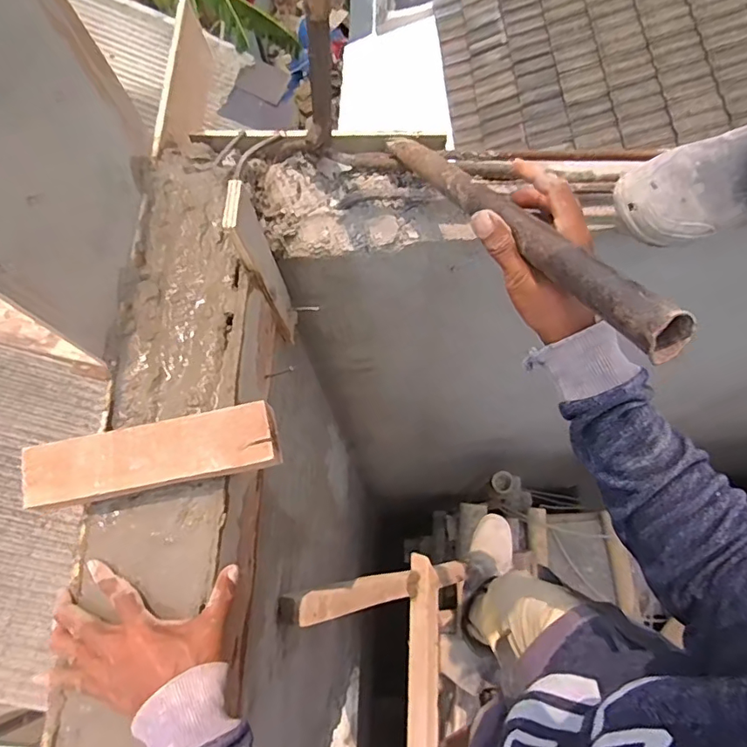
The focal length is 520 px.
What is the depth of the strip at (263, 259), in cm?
65.2
